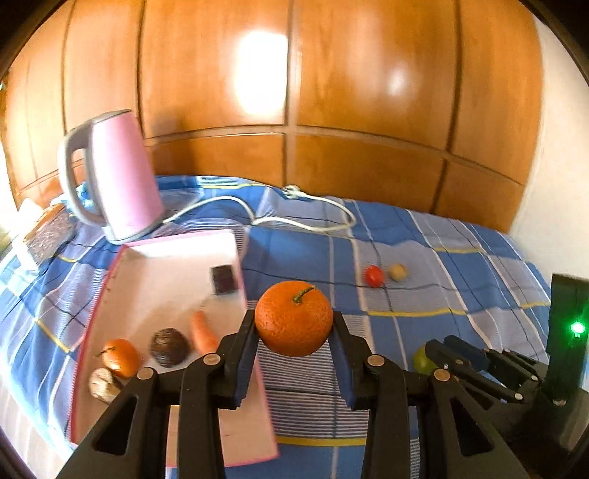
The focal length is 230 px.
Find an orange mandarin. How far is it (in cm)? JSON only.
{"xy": [293, 318], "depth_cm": 9.6}
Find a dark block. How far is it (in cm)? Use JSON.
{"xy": [224, 279], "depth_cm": 24.2}
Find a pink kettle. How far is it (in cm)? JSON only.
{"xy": [114, 177], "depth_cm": 27.1}
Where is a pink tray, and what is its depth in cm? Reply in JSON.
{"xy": [177, 258], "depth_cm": 30.4}
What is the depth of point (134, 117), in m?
0.27
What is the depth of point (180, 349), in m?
0.18
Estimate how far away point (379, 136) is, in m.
0.42
